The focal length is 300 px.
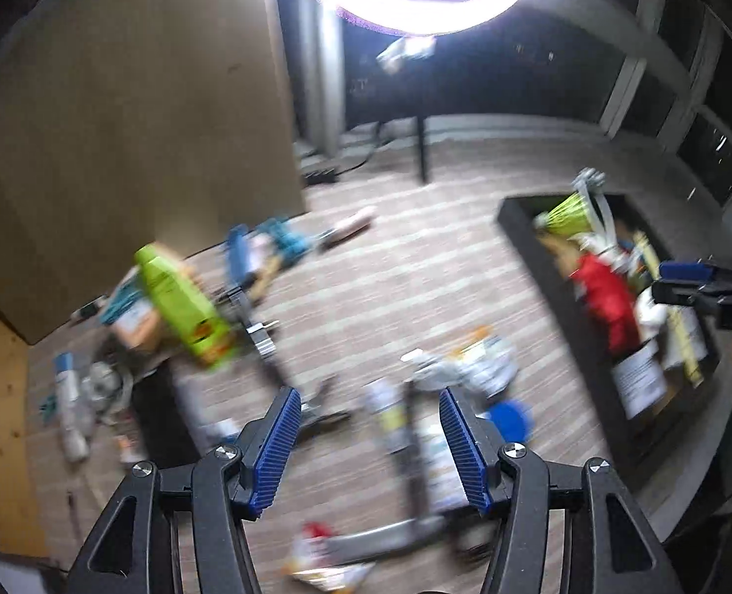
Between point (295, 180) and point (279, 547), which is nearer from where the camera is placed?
point (279, 547)

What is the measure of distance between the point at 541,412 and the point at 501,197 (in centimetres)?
28.0

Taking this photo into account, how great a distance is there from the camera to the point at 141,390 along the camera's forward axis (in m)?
0.23

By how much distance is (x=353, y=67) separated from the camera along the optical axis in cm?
31.7

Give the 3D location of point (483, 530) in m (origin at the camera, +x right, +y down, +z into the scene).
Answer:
(0.093, 0.185, 0.174)

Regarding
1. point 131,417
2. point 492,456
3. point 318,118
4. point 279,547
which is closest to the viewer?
point 492,456

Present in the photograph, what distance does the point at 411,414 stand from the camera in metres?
0.23

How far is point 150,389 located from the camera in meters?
0.23

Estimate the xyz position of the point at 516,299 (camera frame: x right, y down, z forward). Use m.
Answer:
(0.154, 0.001, 0.284)

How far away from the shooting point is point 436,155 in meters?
0.42

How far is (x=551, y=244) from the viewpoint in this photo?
0.32 m

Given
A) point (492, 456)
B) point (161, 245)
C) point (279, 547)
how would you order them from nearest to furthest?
point (492, 456)
point (279, 547)
point (161, 245)

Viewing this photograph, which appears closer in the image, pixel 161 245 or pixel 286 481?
pixel 286 481

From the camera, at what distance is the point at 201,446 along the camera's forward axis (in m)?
0.20

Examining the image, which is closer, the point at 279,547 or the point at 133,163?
the point at 279,547

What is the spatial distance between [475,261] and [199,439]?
1.047ft

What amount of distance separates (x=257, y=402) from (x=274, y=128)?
264 millimetres

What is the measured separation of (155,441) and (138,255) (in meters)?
0.18

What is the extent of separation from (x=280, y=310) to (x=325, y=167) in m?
0.23

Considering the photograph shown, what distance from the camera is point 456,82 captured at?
395 millimetres

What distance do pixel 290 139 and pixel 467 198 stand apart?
0.23m

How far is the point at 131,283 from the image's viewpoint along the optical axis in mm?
246

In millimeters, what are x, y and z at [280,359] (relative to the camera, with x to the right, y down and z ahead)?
(-77, 55, 260)
